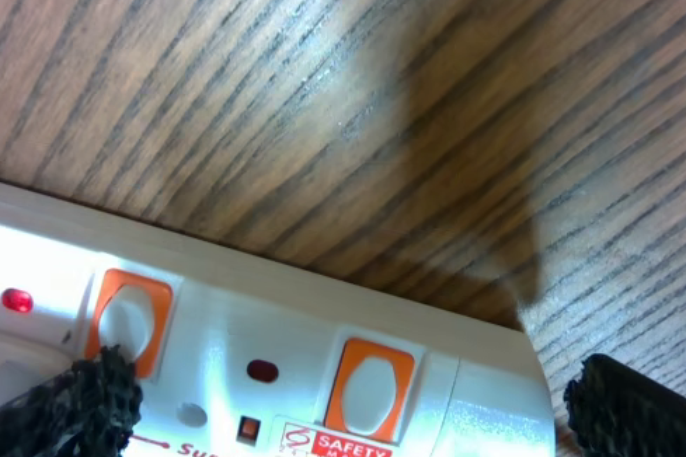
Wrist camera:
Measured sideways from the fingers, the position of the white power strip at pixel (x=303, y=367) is 1.2 centimeters left.
